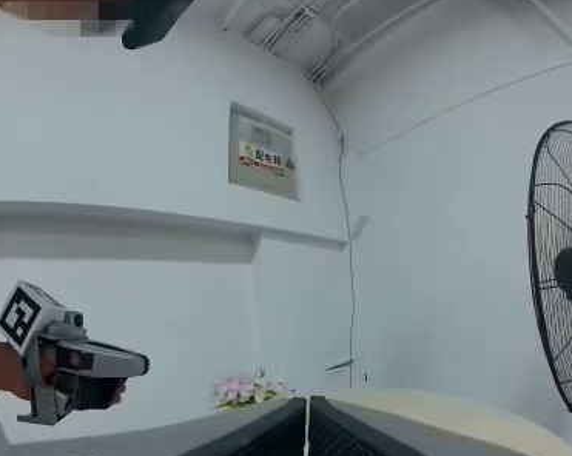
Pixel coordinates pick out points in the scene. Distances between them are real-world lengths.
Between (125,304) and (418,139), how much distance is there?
1844 mm

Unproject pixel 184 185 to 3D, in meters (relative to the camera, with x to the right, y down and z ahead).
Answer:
(-0.437, -0.192, 1.010)

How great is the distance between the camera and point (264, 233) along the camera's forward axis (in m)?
1.258

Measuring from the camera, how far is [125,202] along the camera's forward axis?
0.831 metres

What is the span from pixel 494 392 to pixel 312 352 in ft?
3.458

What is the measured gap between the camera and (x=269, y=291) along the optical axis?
3.843 ft

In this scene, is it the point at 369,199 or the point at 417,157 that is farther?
the point at 369,199

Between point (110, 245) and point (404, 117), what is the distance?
6.118 ft

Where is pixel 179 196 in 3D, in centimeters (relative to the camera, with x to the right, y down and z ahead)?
(-44.4, -14.3, 97.9)

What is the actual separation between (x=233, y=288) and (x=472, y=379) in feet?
4.564

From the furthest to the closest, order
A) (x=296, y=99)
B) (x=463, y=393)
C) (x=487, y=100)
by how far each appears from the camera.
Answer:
(x=296, y=99), (x=487, y=100), (x=463, y=393)

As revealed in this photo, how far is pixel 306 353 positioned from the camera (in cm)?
115.6

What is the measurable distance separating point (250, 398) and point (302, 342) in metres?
0.788

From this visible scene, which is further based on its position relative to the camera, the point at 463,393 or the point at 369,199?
the point at 369,199

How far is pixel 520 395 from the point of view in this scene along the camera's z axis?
62.6 centimetres

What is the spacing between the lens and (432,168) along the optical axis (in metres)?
1.316

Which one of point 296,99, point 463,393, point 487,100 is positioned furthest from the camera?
point 296,99

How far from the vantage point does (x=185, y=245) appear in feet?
3.512

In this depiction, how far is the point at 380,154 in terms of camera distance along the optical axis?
163.8 centimetres

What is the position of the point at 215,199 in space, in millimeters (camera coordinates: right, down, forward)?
(-320, -134, 1079)

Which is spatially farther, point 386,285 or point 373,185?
point 373,185

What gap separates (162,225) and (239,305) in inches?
20.66

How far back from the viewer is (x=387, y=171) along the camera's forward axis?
5.142 feet
